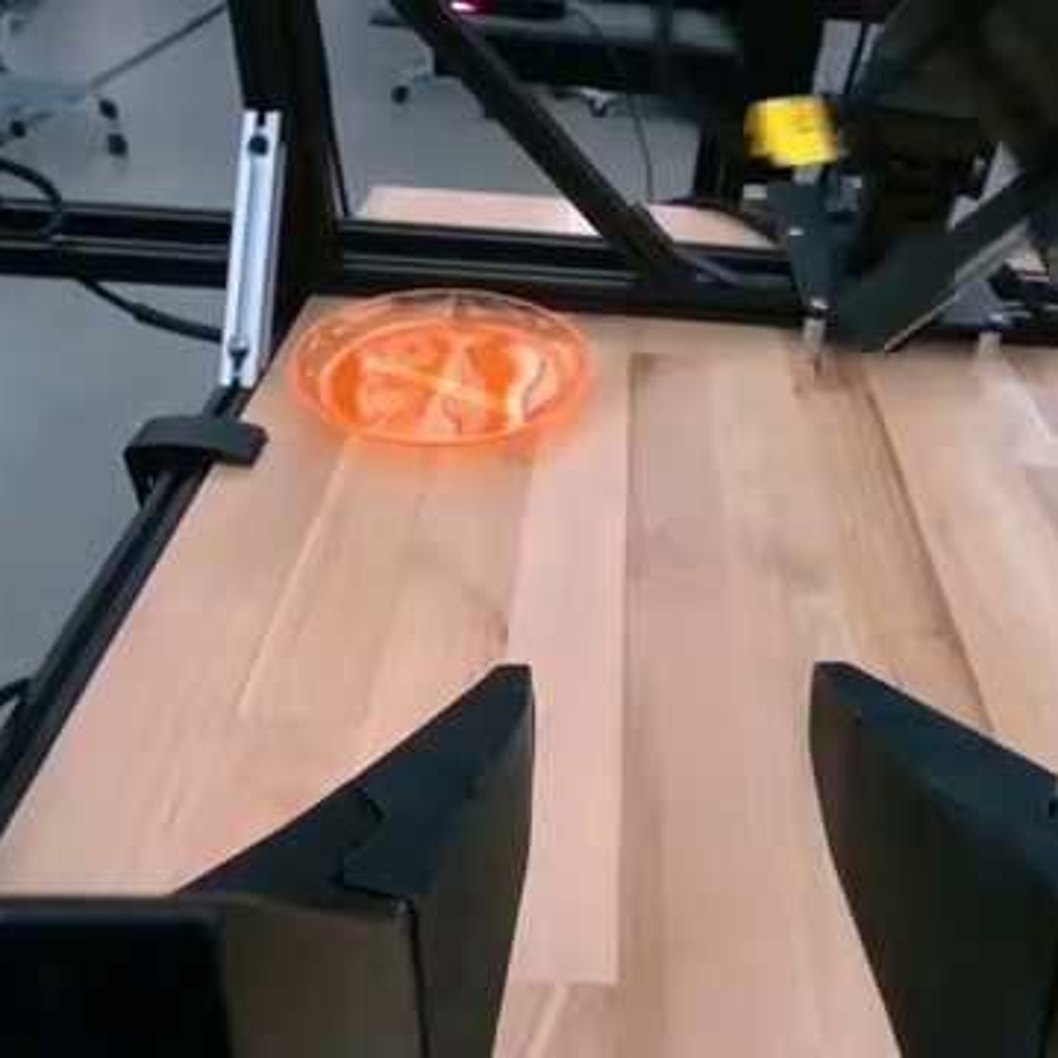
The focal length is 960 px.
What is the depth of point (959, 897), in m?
0.074
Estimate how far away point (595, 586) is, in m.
0.394
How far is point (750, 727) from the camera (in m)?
0.343
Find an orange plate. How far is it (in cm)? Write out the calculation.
Pixel: (436, 368)
Edges: (292, 368), (589, 368)
Size in pixels = 589 − 292 = 297 px
Real size ≈ 15.4 cm
Distance from the camera = focal length × real size ÷ size in pixels = 960 × 15.4 ÷ 297 = 49.8 cm
